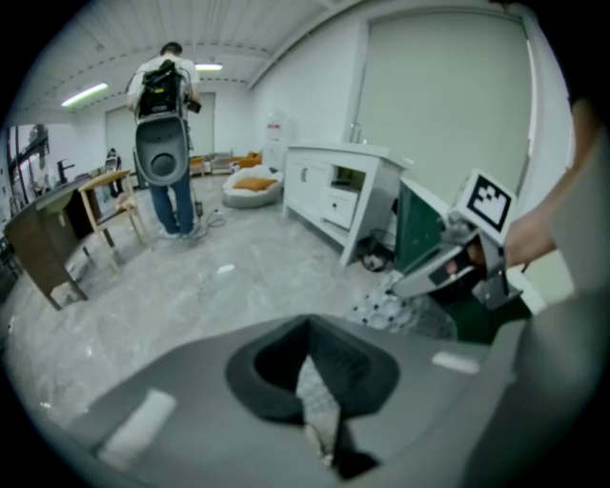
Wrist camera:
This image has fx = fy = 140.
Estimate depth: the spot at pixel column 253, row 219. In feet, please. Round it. 5
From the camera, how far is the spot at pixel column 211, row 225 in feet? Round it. 4
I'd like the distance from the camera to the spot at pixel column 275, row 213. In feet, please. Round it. 6
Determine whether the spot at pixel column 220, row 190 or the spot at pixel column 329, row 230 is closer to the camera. spot at pixel column 329, row 230
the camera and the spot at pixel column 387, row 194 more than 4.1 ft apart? No.
